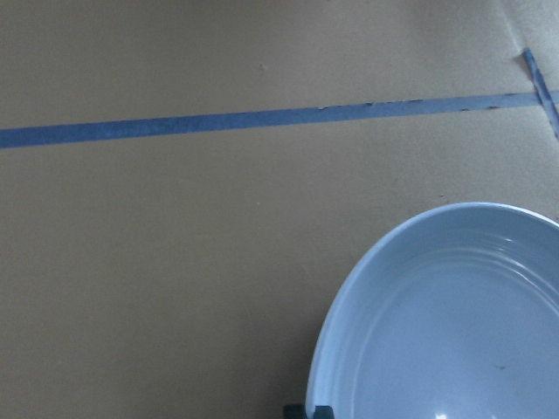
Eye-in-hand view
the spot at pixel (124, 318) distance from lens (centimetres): 17
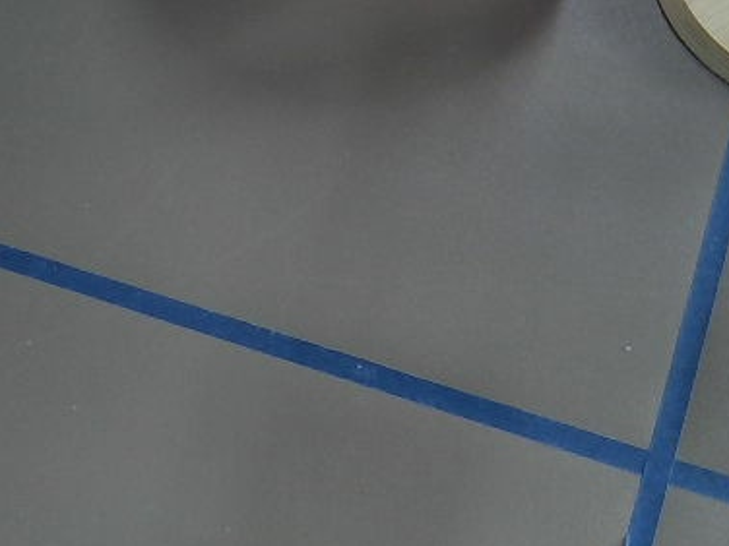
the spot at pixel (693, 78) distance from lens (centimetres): 38
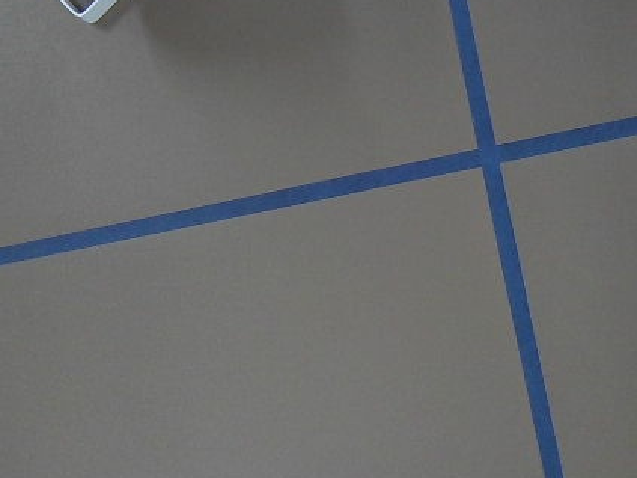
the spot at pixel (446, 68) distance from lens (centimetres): 37
